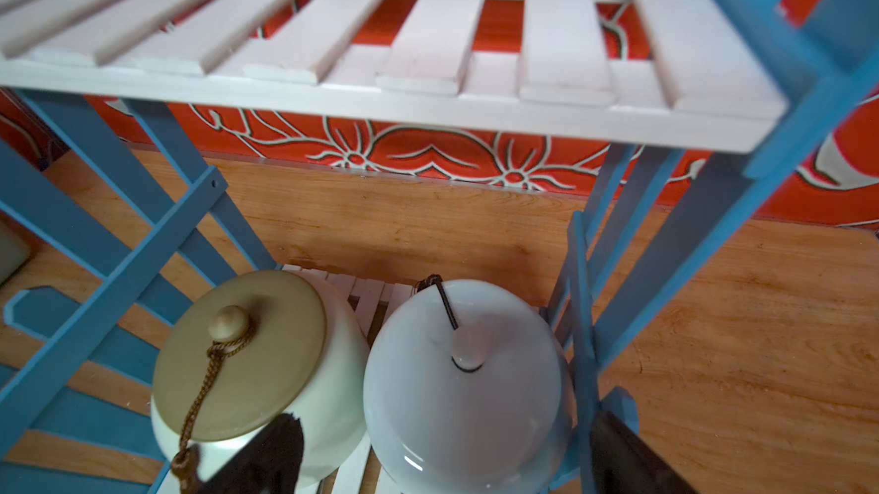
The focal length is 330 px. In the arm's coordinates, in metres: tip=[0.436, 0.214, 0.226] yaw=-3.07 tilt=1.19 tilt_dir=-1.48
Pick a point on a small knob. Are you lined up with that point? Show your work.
Small knob: at (229, 323)
Where the gripper would land if it went straight down: (449, 478)
Error right in the picture ≈ -0.123 m
Error up in the picture ≈ 0.063 m
Picture right, in the arm's axes = (cos(yaw), sin(yaw)) = (cos(-3.07), sin(-3.07)) = (-0.997, -0.072)
Picture up, in the arm's axes = (-sin(yaw), cos(yaw)) = (0.072, -0.997)
Move = error right · picture right + error up · picture up = -0.123 · (-0.997, -0.072) + 0.063 · (0.072, -0.997) = (0.127, -0.054) m
New position = tip + move = (0.436, 0.214) + (0.127, -0.054) = (0.563, 0.160) m
Distance to move = √(0.127² + (-0.054)²) = 0.138 m
Lined up (within 0.02 m)? 0.138 ≥ 0.02, so no
